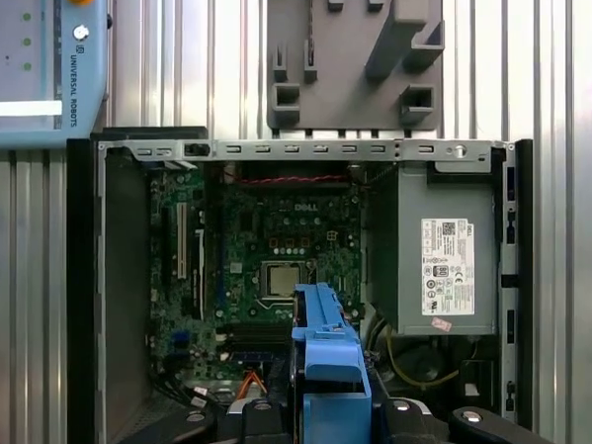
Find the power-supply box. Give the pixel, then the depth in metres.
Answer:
(419, 202), 0.313 metres

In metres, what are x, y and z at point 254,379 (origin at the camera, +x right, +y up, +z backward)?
(-0.045, -0.171, -0.424)

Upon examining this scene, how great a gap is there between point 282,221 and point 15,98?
33.1 cm

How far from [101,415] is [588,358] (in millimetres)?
535

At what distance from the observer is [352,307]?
1.484ft

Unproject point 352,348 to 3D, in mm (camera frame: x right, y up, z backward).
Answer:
(19, -42, -130)

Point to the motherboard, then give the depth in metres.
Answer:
(272,251), 0.452 metres

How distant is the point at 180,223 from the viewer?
0.442 m

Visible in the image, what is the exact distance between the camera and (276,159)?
11.75 inches

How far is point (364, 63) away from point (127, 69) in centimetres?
28.3

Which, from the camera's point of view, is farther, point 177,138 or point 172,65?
point 172,65

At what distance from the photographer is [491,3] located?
0.474 meters

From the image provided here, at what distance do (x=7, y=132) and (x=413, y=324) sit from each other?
0.471m

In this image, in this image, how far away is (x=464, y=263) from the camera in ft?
1.025

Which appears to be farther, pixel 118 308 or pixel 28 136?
pixel 28 136

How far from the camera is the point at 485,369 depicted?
0.312 m

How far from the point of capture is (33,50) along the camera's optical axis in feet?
1.438

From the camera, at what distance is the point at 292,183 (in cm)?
30.9
